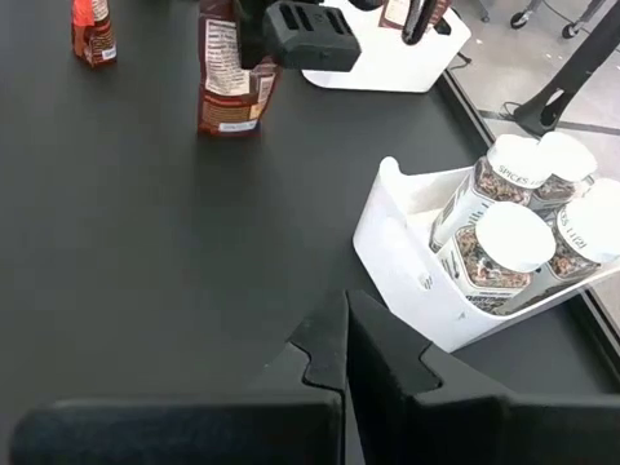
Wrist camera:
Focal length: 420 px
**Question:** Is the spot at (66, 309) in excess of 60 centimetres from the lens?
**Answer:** No.

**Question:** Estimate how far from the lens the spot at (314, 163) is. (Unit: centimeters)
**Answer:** About 40.7 centimetres.

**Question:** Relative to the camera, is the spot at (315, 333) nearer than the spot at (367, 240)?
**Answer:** Yes.

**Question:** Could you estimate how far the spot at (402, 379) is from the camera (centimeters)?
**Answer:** About 6.3 centimetres.

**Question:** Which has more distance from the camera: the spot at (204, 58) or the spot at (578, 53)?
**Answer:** The spot at (578, 53).

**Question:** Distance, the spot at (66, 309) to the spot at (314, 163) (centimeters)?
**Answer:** About 24.4 centimetres.

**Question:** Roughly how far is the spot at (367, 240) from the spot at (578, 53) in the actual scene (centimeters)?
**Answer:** About 226.8 centimetres.

